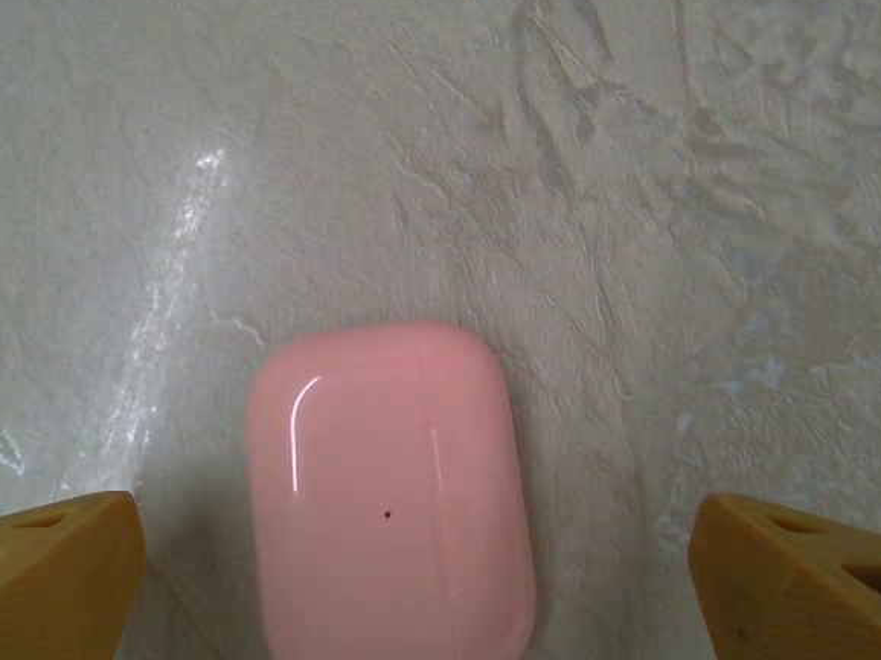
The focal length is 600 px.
Lining the jaws up with the closed coral-pink charging case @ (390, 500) requires a translation of 0.4 centimetres to the left and 0.3 centimetres up.
